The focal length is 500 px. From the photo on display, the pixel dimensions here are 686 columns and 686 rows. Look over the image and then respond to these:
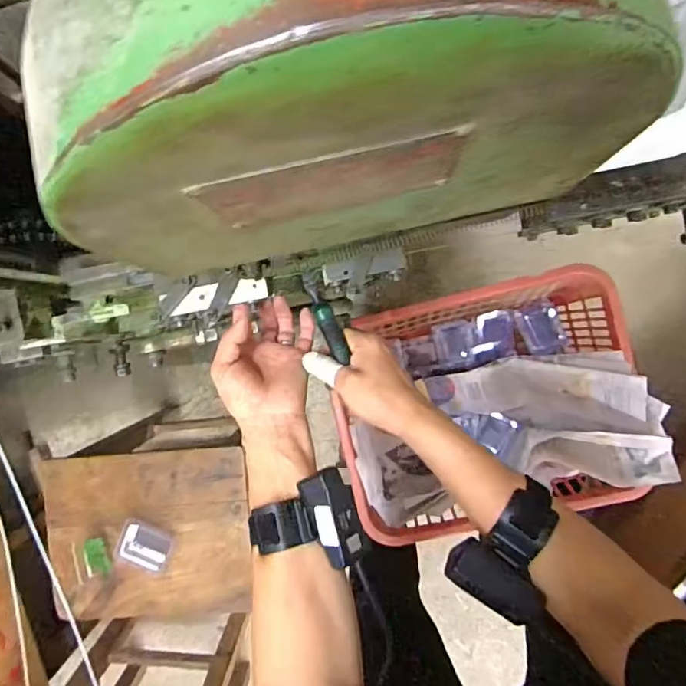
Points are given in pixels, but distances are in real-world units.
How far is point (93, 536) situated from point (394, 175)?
2.526 ft

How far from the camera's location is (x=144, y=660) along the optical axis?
115.1cm

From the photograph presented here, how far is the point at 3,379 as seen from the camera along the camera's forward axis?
1214mm

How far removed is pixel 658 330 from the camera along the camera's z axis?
4.094 feet

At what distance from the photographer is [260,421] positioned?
1.391 feet

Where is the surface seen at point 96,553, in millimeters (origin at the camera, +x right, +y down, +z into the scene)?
(-386, 322, 786)

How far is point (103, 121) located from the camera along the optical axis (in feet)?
0.531

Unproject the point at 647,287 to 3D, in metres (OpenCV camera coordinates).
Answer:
(0.722, -0.140, 1.213)

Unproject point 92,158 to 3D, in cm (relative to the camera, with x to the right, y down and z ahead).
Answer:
(-9.2, -6.8, 17.8)

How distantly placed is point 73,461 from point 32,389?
0.583 meters

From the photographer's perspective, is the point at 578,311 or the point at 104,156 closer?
the point at 104,156

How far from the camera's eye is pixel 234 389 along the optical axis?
42.8cm

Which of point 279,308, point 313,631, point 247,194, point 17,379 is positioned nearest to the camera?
point 247,194

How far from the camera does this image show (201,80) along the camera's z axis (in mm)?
146

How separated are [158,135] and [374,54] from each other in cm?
7.9

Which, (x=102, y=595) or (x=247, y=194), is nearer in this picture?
(x=247, y=194)

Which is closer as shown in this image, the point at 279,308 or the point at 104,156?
the point at 104,156

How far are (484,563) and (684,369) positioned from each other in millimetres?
1080

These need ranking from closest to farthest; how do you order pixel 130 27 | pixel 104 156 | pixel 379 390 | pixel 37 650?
pixel 130 27 < pixel 104 156 < pixel 379 390 < pixel 37 650

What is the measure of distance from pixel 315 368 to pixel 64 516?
0.603m

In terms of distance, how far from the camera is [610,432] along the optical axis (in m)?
0.816

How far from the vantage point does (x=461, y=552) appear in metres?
0.404

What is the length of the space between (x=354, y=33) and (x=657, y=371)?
136.8cm
